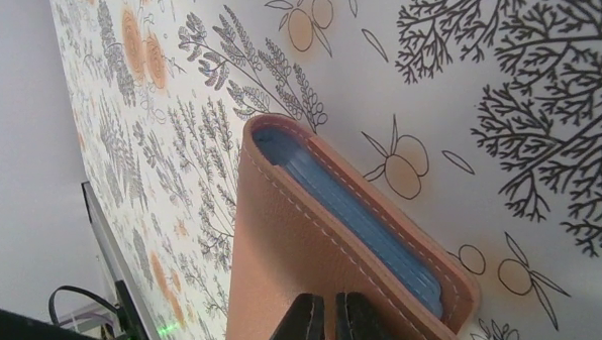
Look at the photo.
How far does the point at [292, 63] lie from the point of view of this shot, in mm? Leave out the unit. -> 119
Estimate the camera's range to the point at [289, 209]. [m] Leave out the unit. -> 0.104
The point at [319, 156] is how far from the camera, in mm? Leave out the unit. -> 112
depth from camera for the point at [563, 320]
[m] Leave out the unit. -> 0.070
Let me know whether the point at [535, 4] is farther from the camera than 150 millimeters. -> No
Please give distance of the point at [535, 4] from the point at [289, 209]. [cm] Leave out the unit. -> 6.6
